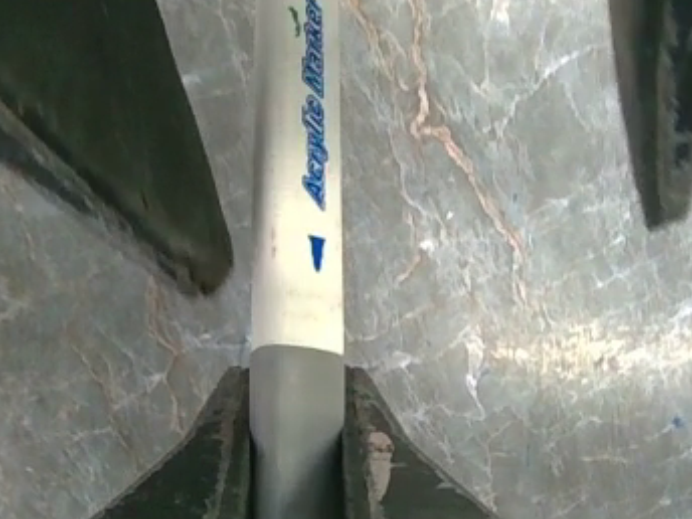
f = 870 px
Query: What's the camera's distance to the dark grey pen cap at (x=294, y=467)?
(1) 10 cm
(2) 5 cm
Result: 1
Query: What's the range from the camera to pixel (x=365, y=465)?
(1) 10 cm
(2) 14 cm
Result: 1
Query: In terms of distance to the camera, which is greater: pixel (x=564, y=457) or pixel (x=365, y=483)?
(1) pixel (x=365, y=483)
(2) pixel (x=564, y=457)
Result: 2
Query: what is distance between pixel (x=145, y=157) and the dark grey pen cap at (x=294, y=467)
(1) 4 cm
(2) 3 cm
Result: 1
